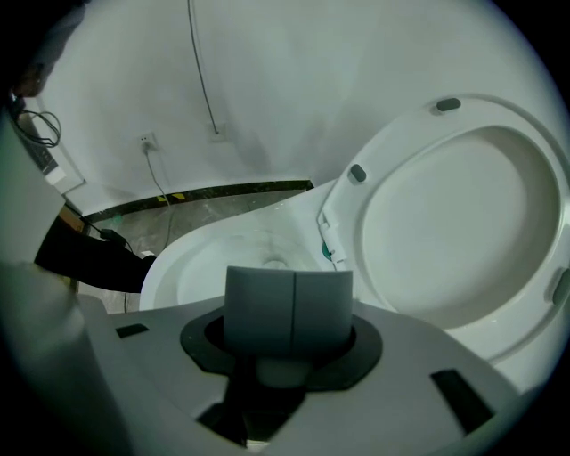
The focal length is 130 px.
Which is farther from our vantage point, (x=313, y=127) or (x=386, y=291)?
(x=313, y=127)

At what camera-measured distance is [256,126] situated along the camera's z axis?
21.25 inches

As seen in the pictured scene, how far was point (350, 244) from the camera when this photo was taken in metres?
0.24

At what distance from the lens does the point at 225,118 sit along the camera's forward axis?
463 mm

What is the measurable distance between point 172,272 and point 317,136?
873 mm

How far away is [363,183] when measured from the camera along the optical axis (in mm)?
214

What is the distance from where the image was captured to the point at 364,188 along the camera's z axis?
0.21m

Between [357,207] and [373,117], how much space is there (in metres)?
0.55

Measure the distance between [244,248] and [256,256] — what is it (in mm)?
44

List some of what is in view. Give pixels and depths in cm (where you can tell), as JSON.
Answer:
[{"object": "bowl", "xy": [179, 268], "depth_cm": 24.9}, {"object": "seat", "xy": [401, 138]}]

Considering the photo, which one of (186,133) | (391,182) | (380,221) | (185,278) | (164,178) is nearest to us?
(391,182)

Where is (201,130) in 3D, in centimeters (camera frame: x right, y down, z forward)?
(-36.6, -42.2, 46.2)

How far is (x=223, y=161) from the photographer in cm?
63.4

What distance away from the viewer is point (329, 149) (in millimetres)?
741

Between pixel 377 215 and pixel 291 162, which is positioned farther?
pixel 291 162

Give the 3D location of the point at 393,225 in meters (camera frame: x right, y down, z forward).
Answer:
(0.177, -0.001, 0.185)

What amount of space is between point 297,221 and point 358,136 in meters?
0.57

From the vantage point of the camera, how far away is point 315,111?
1.808ft
